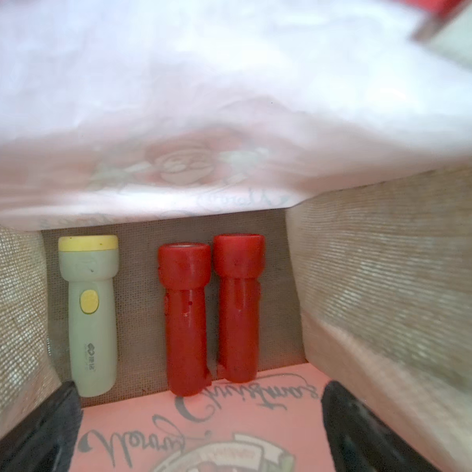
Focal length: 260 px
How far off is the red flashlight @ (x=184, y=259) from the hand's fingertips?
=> approx 121 millimeters
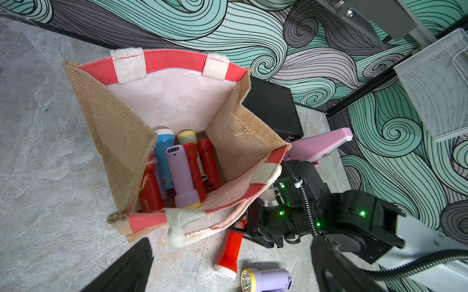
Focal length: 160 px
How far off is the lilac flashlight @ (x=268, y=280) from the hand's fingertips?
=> approx 362 millimeters
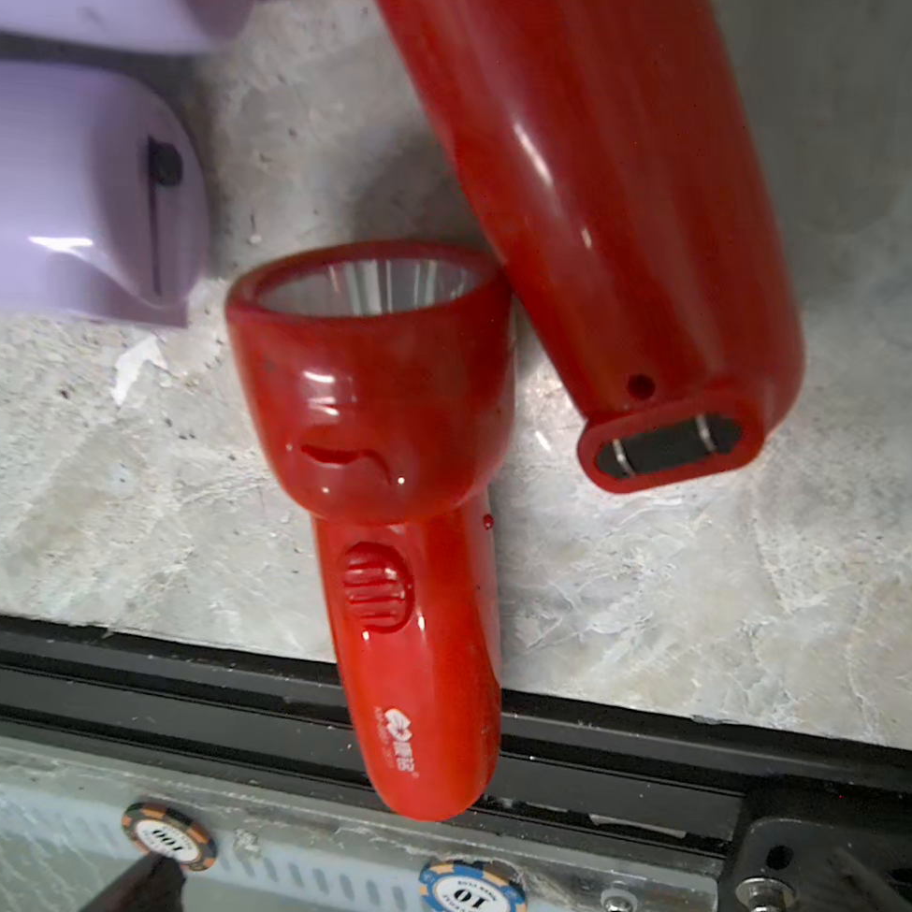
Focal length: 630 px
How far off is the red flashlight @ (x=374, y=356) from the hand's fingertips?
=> approx 76 millimeters
